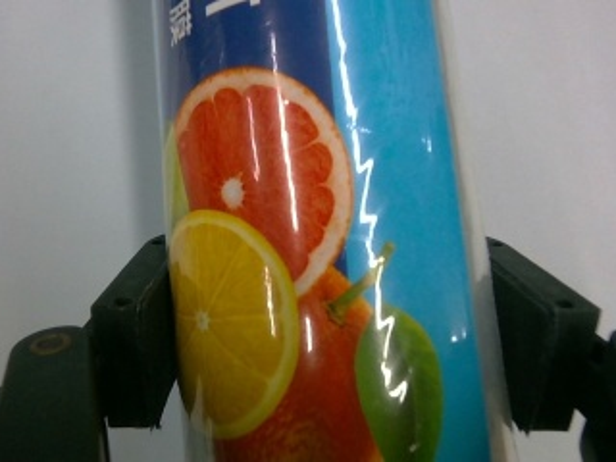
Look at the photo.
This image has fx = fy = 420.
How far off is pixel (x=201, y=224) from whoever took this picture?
About 68 millimeters.
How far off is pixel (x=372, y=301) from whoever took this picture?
About 63 millimeters.
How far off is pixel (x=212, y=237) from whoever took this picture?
About 67 millimeters.
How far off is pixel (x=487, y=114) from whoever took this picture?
About 173 millimeters.
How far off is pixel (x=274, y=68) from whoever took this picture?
About 66 millimeters.
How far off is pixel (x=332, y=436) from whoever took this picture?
About 60 millimeters.
